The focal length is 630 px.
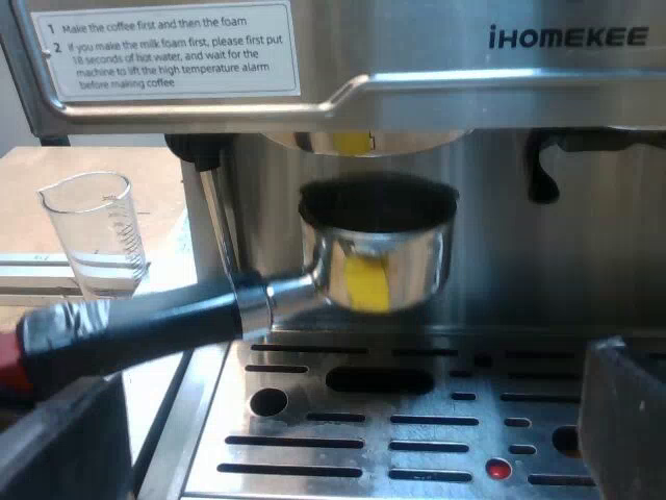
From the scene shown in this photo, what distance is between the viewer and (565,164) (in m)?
0.307

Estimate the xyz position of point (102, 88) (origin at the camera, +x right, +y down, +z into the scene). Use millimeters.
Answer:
(-68, -49, 182)

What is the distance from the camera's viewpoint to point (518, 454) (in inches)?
11.48

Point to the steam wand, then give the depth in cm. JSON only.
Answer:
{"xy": [213, 224], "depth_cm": 33.0}

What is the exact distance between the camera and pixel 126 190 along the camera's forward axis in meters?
0.399

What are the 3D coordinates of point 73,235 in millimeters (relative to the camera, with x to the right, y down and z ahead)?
(-165, -16, 394)

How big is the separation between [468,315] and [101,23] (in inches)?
9.82

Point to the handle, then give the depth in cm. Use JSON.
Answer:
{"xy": [146, 327], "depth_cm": 22.5}

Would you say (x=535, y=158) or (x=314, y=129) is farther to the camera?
(x=535, y=158)

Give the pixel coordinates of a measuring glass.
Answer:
(94, 234)

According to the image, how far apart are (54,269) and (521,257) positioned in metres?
0.345

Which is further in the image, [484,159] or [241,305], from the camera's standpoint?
[484,159]

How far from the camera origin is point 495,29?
0.537ft

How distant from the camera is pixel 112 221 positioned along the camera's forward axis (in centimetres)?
39.5

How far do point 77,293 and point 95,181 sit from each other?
10.4 centimetres

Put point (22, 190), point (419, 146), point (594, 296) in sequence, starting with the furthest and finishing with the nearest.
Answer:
1. point (22, 190)
2. point (594, 296)
3. point (419, 146)

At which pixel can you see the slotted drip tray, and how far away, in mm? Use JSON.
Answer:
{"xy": [416, 417], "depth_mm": 313}

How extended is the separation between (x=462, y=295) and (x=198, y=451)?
0.160 m

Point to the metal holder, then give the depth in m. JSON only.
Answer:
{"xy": [380, 250], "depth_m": 0.231}

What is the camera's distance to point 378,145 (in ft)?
0.665

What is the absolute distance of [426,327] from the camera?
36.4 centimetres

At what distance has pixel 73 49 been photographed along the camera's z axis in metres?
0.177
